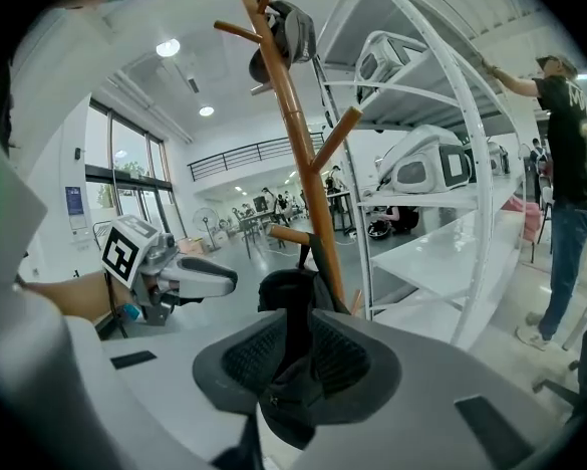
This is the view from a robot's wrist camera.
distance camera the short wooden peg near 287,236 195 millimetres
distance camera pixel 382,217 2122 millimetres
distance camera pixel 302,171 213 millimetres
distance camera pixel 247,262 2664 millimetres
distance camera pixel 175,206 4383 millimetres
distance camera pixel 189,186 4722 millimetres
